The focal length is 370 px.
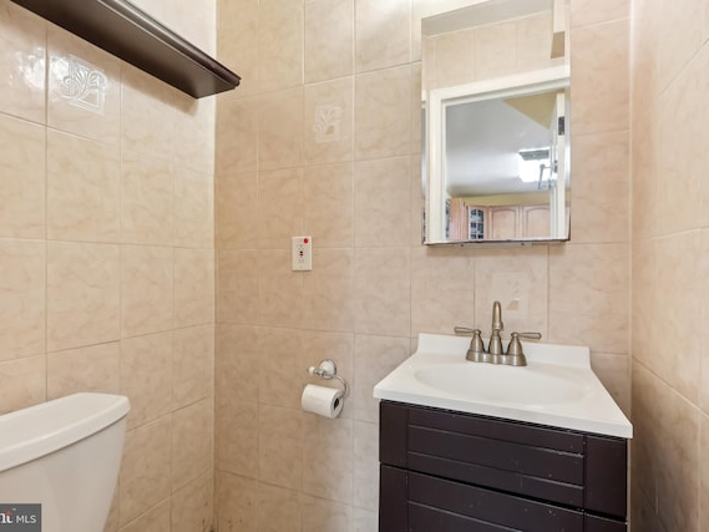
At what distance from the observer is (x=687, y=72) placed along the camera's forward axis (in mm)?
750

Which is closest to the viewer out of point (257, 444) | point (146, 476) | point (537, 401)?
point (537, 401)

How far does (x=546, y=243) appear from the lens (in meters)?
1.11

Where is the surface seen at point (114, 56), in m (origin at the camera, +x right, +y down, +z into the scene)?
(-0.73, -0.64, 1.14)

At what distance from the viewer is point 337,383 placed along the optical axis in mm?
1352

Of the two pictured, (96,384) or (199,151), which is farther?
(199,151)

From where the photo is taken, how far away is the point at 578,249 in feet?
3.56

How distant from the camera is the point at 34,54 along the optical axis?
3.11 feet

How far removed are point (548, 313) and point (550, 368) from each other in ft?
0.52

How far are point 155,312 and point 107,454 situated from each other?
509 mm

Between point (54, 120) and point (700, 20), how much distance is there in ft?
4.81

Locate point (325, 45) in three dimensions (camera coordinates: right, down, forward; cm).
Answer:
(-11, -81, 138)

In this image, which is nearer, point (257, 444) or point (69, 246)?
point (69, 246)

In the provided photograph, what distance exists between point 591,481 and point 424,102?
1.09m

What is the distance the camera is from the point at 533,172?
1109mm

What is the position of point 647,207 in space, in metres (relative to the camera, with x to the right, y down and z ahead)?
(0.73, -0.15, 0.94)

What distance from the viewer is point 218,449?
1547 millimetres

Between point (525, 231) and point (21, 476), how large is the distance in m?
1.30

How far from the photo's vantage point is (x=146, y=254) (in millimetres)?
1249

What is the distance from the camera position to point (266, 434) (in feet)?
4.80

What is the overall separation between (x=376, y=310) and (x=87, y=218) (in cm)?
92

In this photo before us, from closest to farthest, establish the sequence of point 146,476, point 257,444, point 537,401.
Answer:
point 537,401 < point 146,476 < point 257,444
